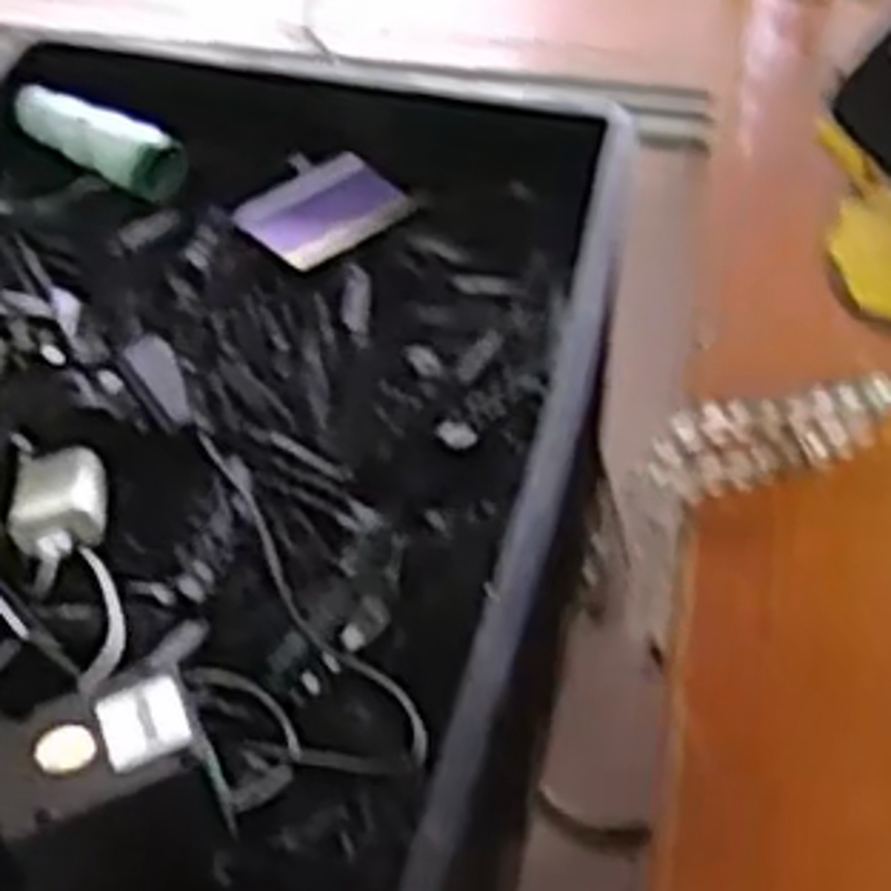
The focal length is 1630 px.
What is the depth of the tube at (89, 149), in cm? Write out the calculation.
Edge pixels: (15, 95), (182, 181)
Actual span ~ 11.6 cm
Span in pixels = sqrt((182 - 15)**2 + (181 - 95)**2) = 188 px
Depth = focal length * actual span / span in pixels = 1630 * 11.6 / 188 = 100.6 cm
